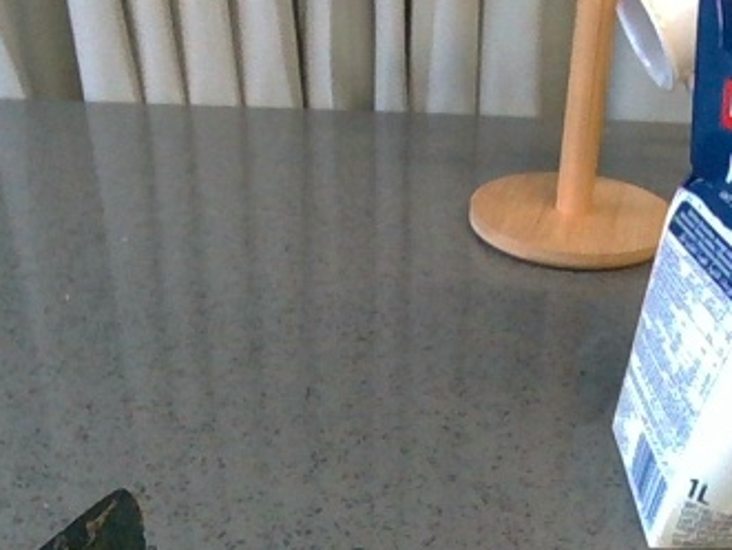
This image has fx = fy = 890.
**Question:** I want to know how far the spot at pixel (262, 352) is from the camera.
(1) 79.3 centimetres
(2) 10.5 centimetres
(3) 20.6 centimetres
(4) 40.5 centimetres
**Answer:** 4

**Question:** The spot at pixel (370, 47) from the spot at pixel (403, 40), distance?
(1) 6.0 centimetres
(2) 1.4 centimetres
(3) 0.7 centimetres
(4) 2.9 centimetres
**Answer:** 4

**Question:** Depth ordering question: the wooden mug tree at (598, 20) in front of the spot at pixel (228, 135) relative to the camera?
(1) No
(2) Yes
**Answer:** 2

